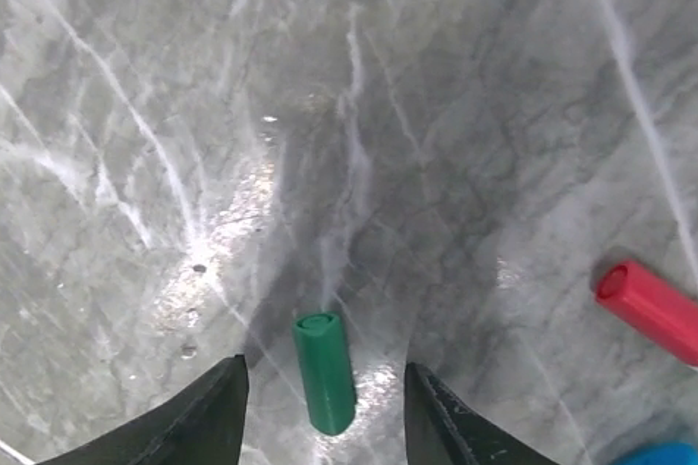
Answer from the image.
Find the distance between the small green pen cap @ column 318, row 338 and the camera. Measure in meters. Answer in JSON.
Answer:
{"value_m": 0.14}
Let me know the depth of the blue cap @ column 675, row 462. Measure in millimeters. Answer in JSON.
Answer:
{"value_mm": 144}
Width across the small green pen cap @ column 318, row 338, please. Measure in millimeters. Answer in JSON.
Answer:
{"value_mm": 12}
